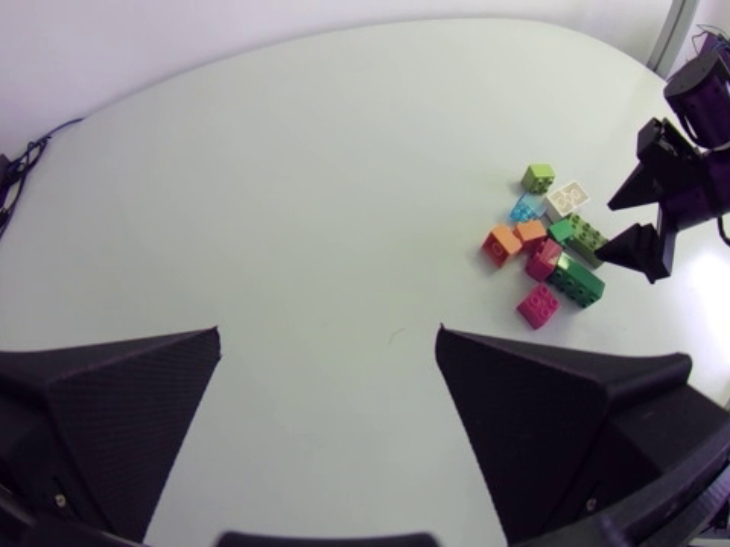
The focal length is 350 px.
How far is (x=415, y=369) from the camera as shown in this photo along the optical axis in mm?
299

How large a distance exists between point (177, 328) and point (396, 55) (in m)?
0.53

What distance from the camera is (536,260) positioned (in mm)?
317

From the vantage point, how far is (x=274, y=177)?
386mm

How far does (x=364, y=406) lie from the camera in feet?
0.94

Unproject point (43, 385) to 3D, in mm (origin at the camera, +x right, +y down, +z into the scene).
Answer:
(-51, 20, 35)

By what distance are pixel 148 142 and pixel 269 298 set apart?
0.34 m

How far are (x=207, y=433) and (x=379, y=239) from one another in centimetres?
25.5

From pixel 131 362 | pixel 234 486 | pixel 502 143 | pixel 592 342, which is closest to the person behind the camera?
pixel 131 362

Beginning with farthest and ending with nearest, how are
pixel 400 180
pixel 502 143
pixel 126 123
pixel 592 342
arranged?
pixel 126 123 > pixel 502 143 > pixel 400 180 > pixel 592 342

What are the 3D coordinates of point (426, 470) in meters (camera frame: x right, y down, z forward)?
(0.057, 0.170, 0.262)

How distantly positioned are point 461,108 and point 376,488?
471 mm

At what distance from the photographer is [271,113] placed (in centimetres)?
43.5

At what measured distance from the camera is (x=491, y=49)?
1.712 feet

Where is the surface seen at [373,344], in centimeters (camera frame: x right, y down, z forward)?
(0.8, 6.4, 30.8)

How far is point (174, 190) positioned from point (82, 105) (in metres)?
0.39

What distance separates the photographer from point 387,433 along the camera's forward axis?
275 mm

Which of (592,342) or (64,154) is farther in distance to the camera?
(64,154)

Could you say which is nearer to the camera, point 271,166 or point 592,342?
point 592,342

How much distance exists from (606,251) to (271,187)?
0.37m

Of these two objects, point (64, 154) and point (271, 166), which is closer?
point (271, 166)

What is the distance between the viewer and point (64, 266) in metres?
0.34

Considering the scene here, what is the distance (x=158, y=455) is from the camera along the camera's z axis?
0.225 ft
